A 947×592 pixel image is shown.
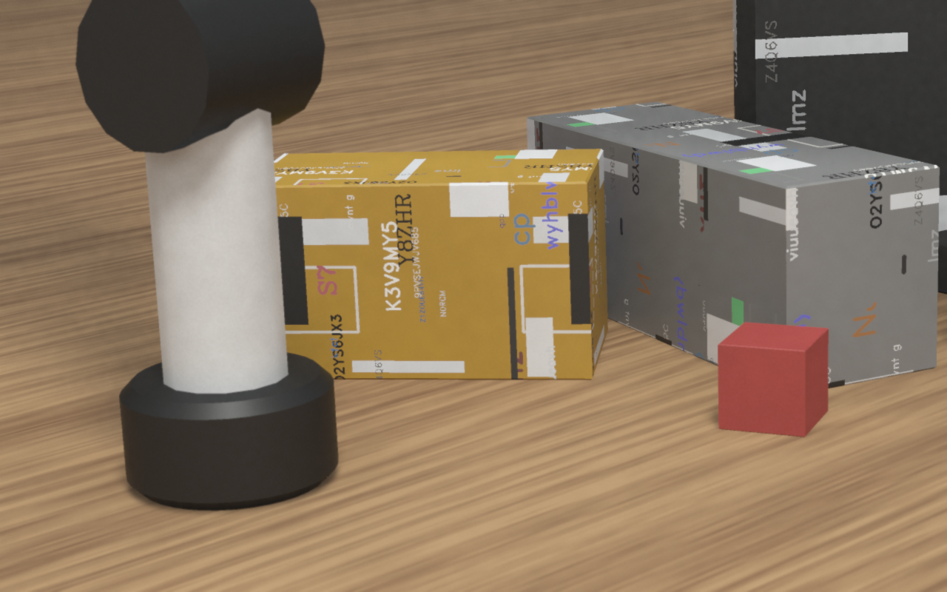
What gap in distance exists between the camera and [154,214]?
617 mm

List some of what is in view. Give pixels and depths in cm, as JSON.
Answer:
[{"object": "box", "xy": [761, 234], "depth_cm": 70.8}]

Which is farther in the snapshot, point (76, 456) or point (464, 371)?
point (464, 371)

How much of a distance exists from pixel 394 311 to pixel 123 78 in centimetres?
18.1

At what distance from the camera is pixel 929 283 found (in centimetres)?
72.6

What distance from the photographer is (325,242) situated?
74.1 centimetres

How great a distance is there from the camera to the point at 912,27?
84.3cm

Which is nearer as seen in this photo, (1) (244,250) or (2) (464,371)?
(1) (244,250)

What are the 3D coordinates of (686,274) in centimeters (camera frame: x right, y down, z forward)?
(8.2, -0.8, 76.0)

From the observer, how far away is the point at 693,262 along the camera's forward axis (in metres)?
0.754

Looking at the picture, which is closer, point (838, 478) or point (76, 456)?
point (838, 478)

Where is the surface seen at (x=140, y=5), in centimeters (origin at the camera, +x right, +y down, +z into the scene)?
(-9.8, -8.6, 58.6)

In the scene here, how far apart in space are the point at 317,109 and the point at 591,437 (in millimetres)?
795

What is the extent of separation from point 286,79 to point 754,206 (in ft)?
0.622

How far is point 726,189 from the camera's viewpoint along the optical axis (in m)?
0.725

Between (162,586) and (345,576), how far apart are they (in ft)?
0.169

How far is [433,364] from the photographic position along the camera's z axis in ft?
2.449

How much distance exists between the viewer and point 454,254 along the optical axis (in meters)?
0.735
